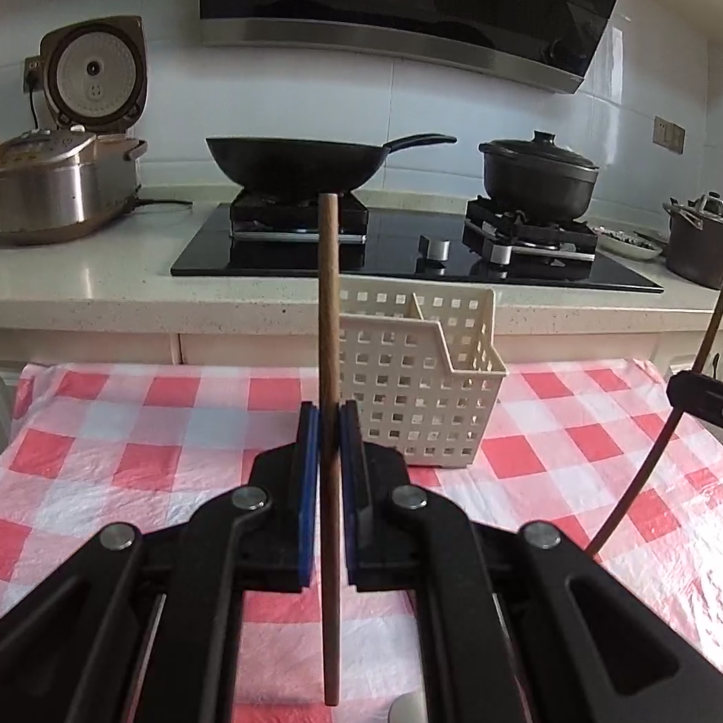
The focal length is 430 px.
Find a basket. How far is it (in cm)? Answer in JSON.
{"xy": [421, 369], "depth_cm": 31.3}
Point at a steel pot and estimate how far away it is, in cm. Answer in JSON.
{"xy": [537, 178], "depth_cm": 65.5}
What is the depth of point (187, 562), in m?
0.062
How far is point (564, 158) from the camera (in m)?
0.638
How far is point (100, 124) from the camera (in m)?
0.789
